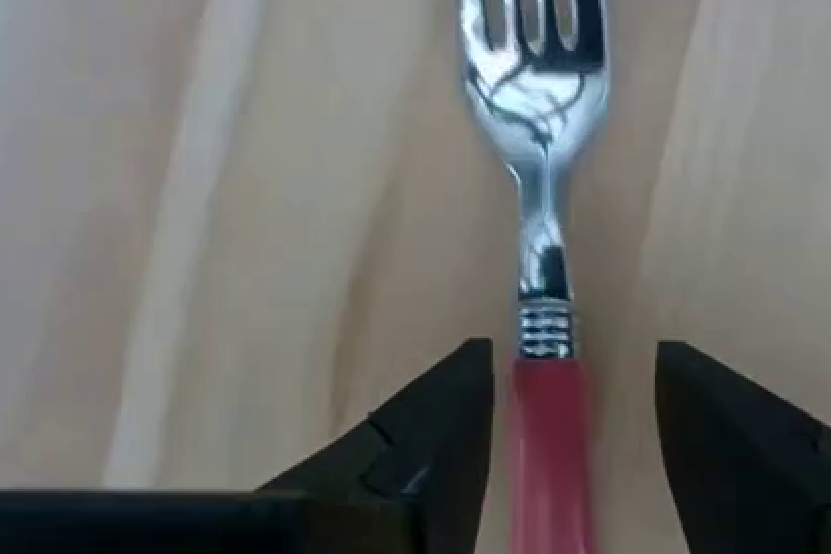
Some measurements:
Input: Of the two sideways gaps around the red handle at (x=555, y=474), is the gap to the left border the smaller one?
Output: no
Input: Would a gripper entering from the left border of the photo reach the red handle at (x=555, y=474) sooner than one entering from the right border?
Output: no
Input: With scissors working up from the picture's bottom, which of the red handle at (x=555, y=474) or the fork at (x=542, y=114) do they reach first?
Output: the red handle
Input: To find the fork at (x=542, y=114) in a copy of this photo flipped top-to-bottom, should you look on the right or left?
Output: right
